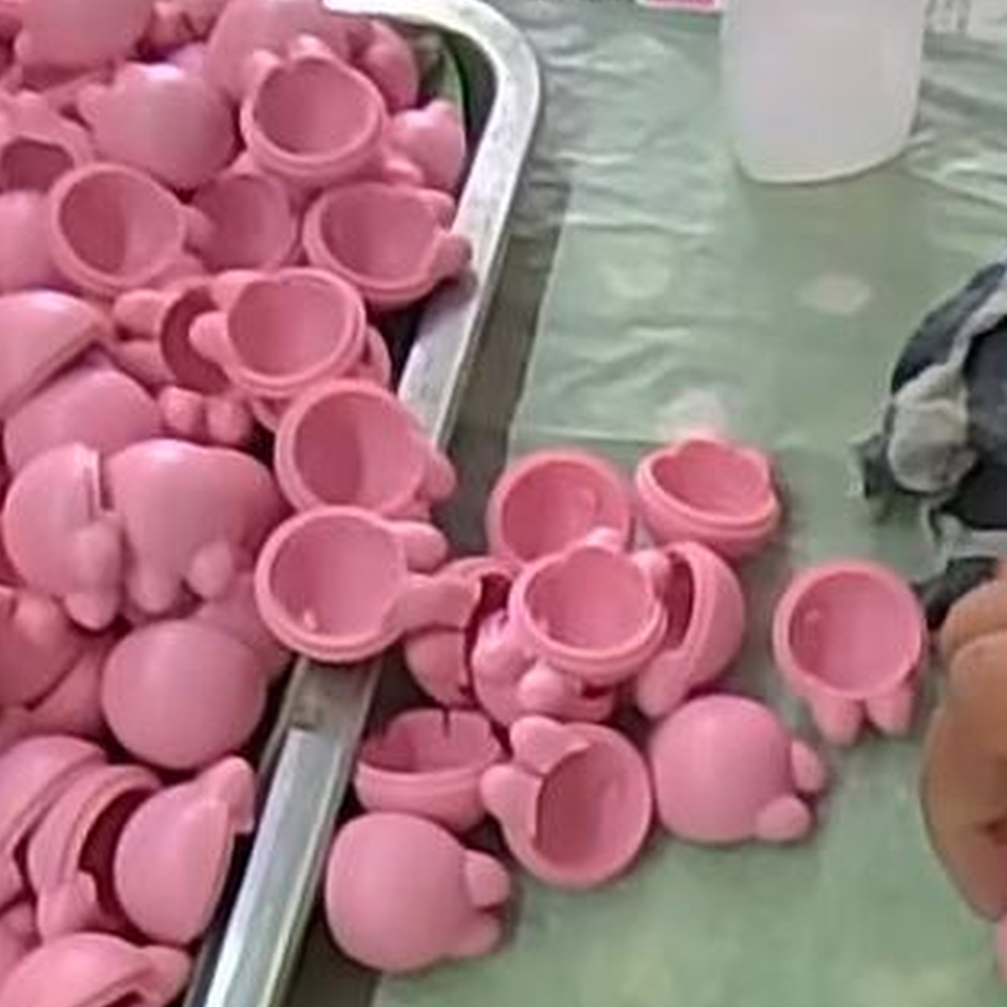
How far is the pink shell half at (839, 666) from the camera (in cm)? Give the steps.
Edge pixels: (849, 560), (849, 747)
Physical size ~ 3.6 cm
Apparent size = 747 - 560 = 187 px
Focal length ~ 1940 px
Distance from the camera = focal length * physical size / apparent size = 1940 * 3.6 / 187 = 37.3 cm
